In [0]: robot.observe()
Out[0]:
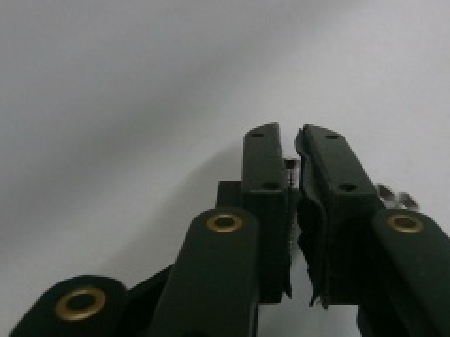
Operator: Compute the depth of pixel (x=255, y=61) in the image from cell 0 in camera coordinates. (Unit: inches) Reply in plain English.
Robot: From the lens, pixel (x=255, y=61) in the image from cell 0 is about 5.1 in away.
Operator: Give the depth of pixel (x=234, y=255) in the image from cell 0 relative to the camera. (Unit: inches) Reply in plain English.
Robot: In camera coordinates, pixel (x=234, y=255) in the image from cell 0 has a depth of 2.6 in.
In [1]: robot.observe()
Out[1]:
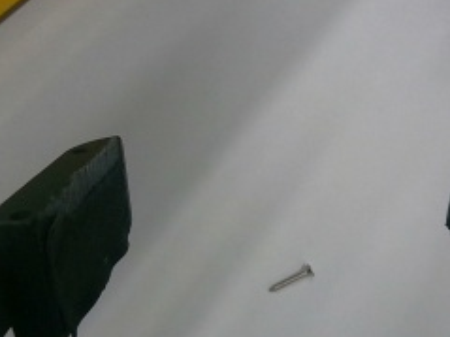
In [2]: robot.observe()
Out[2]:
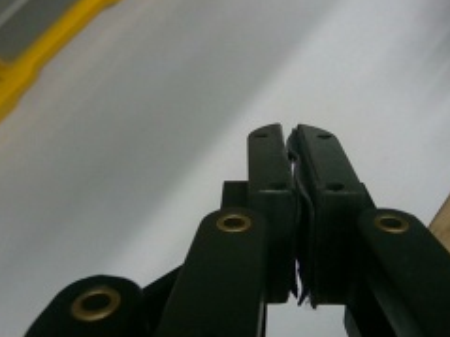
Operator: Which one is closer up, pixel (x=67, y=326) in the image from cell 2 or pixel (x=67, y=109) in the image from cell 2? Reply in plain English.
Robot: Of pixel (x=67, y=109) in the image from cell 2 and pixel (x=67, y=326) in the image from cell 2, the one nearer the lens is pixel (x=67, y=326) in the image from cell 2.
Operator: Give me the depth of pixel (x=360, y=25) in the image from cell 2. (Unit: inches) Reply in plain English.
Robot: Pixel (x=360, y=25) in the image from cell 2 is at a depth of 15.2 in.
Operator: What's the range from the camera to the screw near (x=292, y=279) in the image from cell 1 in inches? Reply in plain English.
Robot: The screw near (x=292, y=279) in the image from cell 1 has a depth from the camera of 8.5 in.
